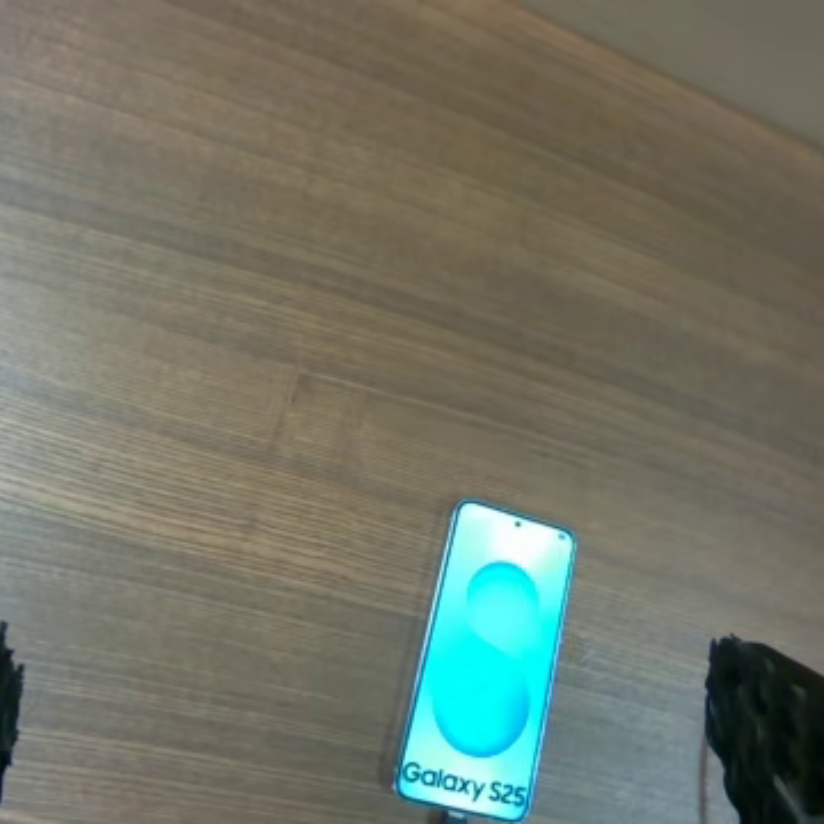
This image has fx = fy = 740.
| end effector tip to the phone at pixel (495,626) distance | 296 mm |
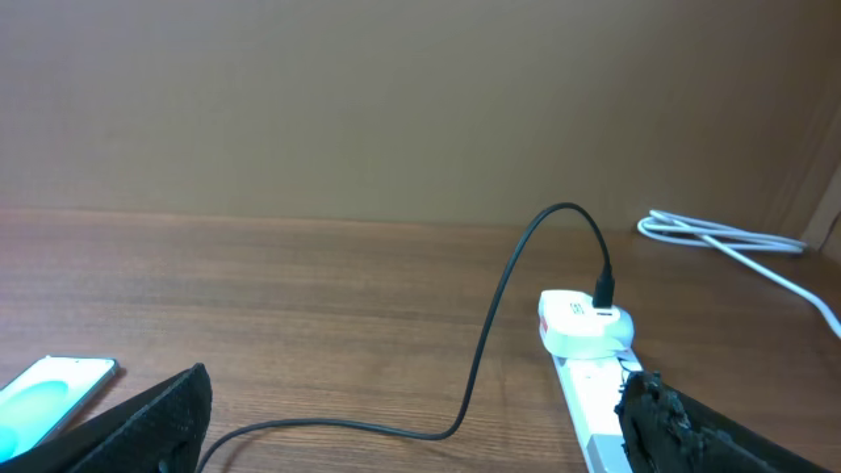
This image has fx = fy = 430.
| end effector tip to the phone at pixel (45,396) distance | 366 mm |
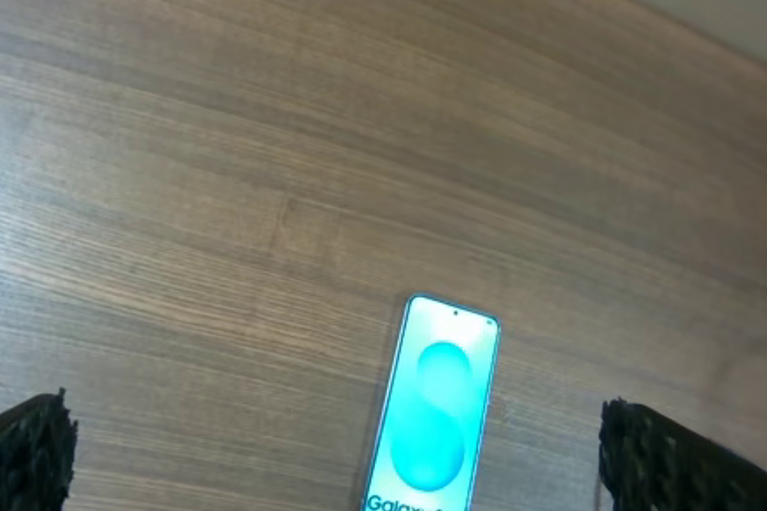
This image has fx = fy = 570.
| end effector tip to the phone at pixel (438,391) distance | 296 mm |
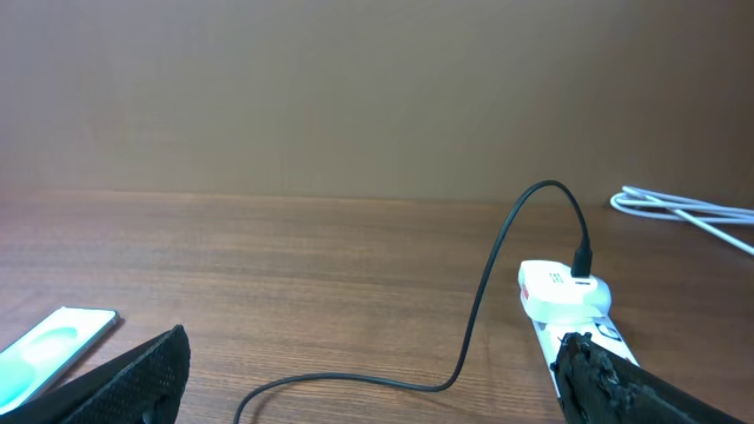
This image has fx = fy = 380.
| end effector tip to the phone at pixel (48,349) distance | 390 mm |
